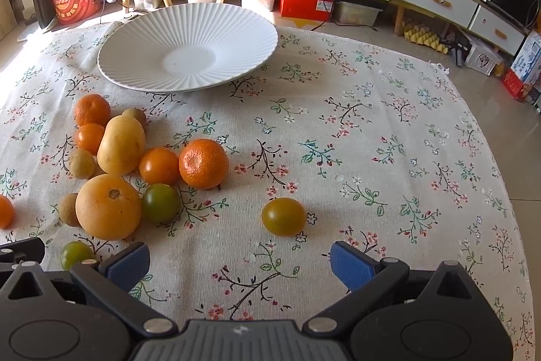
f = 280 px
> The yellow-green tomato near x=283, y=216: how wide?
3.2 centimeters
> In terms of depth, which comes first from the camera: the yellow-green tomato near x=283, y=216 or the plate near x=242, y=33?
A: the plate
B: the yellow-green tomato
B
